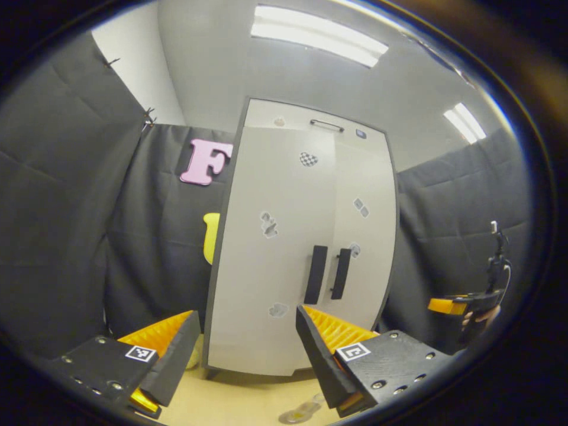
closer to camera: point (213, 277) or point (318, 95)? Return JSON. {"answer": "point (213, 277)"}
closer to camera: point (205, 156) or point (292, 104)? Return JSON. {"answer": "point (292, 104)"}
closer to camera: point (184, 165) or point (104, 288)? Return JSON. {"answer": "point (104, 288)"}
Tell me the distance from the viewpoint to point (153, 197). In cm, please. Return JSON. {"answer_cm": 83.2}
